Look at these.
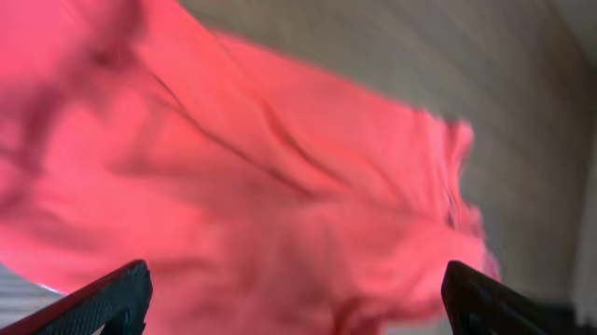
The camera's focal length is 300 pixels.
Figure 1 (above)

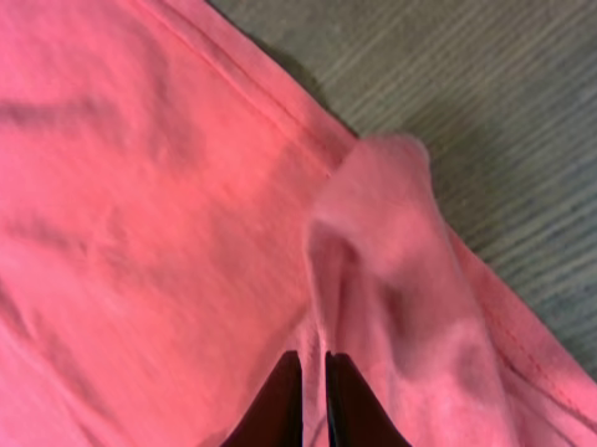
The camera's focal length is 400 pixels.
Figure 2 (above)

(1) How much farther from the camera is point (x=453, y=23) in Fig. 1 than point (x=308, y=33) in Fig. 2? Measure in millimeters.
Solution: 250
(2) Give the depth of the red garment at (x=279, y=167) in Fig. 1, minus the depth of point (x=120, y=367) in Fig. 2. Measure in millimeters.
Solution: 74
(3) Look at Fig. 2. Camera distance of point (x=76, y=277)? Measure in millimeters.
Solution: 169
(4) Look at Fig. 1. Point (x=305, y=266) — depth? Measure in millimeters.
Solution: 263
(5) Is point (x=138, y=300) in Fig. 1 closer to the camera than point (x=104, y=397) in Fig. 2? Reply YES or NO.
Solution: YES
